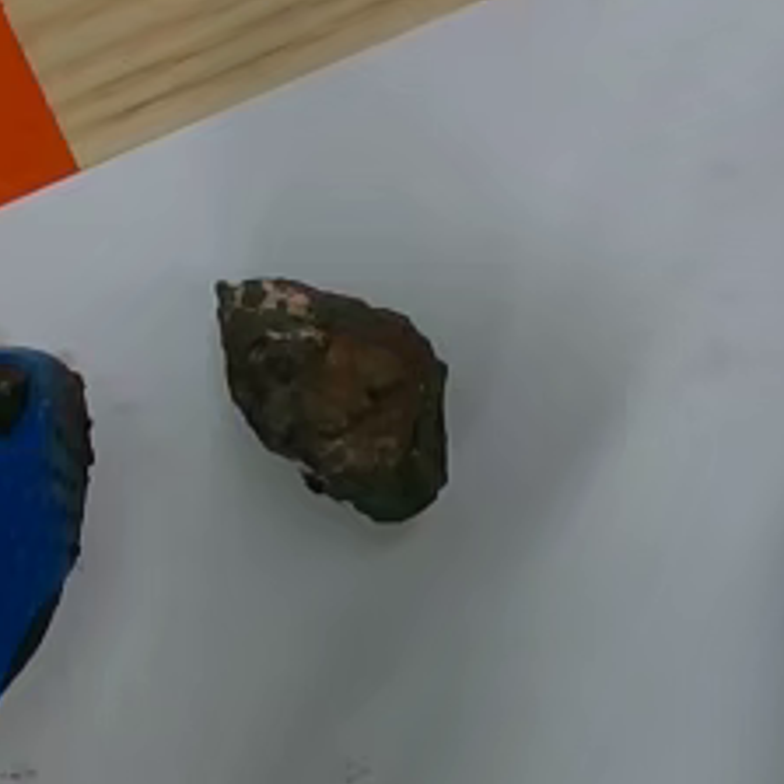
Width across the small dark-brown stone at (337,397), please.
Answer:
20 mm.
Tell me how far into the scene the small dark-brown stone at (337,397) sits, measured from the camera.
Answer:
125 mm.
